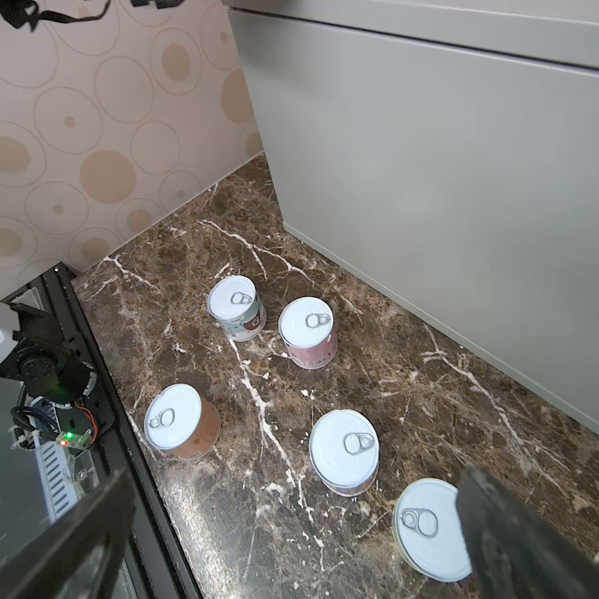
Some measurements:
- I want to know the distance between the gripper fingertips and the can near <305, 323>.
A: 0.225m B: 0.360m C: 0.575m D: 0.920m
- B
